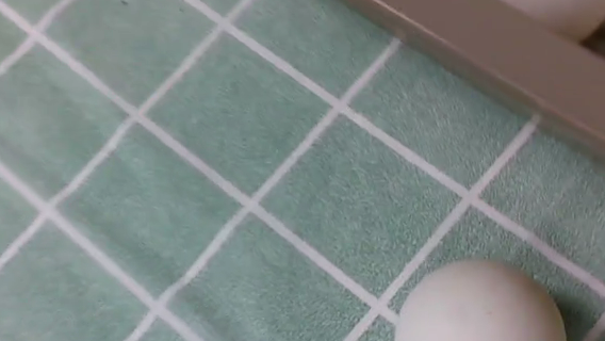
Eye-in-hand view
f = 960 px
- What's the distance between the surface at 177,32 and the surface at 577,168?
1) 24.4 centimetres
2) 11.7 centimetres
3) 50.7 centimetres
4) 5.6 centimetres
- 2
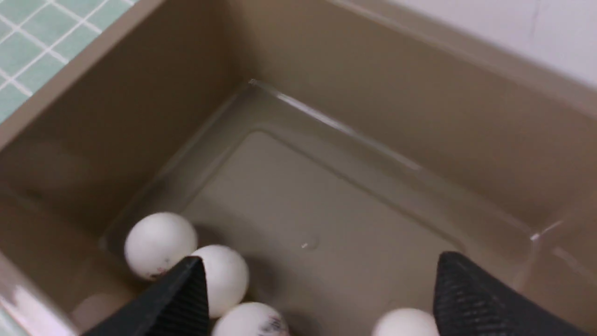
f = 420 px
- What's the distance between the surface at 325,63 and the surface at 169,38?
1) 19.9 centimetres
2) 9.7 centimetres
3) 40.8 centimetres
- 2
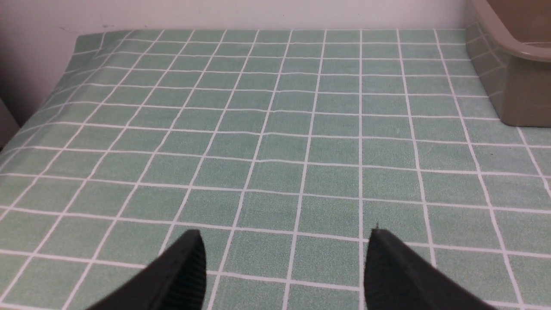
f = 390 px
- What's the distance between the surface at 307,33 and the surface at 149,219?
1) 77.1 centimetres
2) 35.6 centimetres
3) 52.4 centimetres
- 2
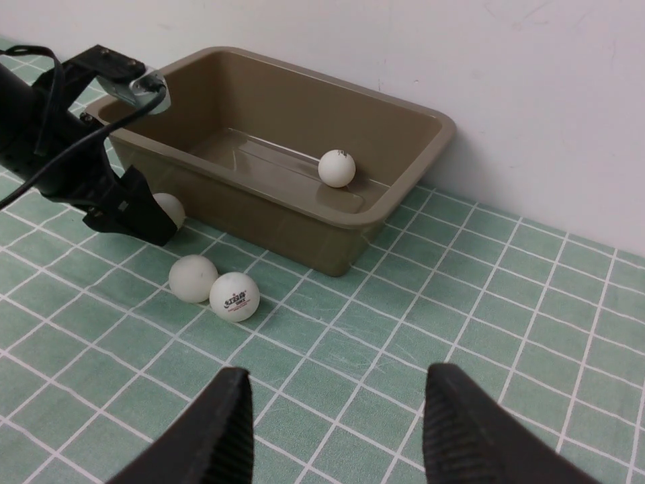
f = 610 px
- What's the distance between the surface at 120,55 and the surface at 86,199?
1) 17.2 centimetres
2) 11.0 centimetres
- 2
